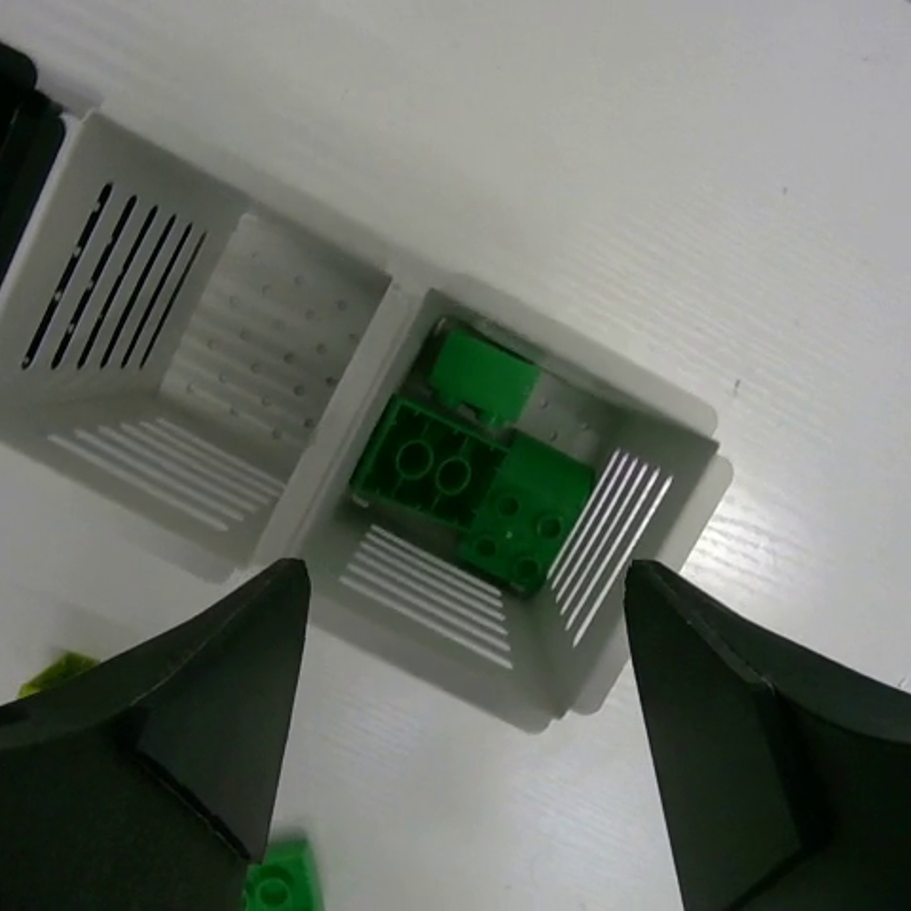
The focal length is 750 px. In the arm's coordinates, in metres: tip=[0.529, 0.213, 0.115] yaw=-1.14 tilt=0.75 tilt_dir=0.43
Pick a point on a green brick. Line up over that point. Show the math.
Green brick: at (475, 374)
Where the gripper would land: (465, 497)
Gap right in the image ≈ 0.003 m
Gap up in the image ≈ 0.040 m
Image right, in the arm's axes = (cos(yaw), sin(yaw)) = (cos(-1.14), sin(-1.14)) = (0.418, -0.909)
Image up, in the arm's axes = (-sin(yaw), cos(yaw)) = (0.909, 0.418)
Move = gap right * image right + gap up * image up = 0.003 * (0.418, -0.909) + 0.040 * (0.909, 0.418) = (0.038, 0.014) m
New position = tip + move = (0.529, 0.213) + (0.038, 0.014) = (0.567, 0.227) m
Length of the move = sqrt(0.038^2 + 0.014^2) = 0.040 m
Lined up already (within 0.02 m)? 0.040 >= 0.02, so no
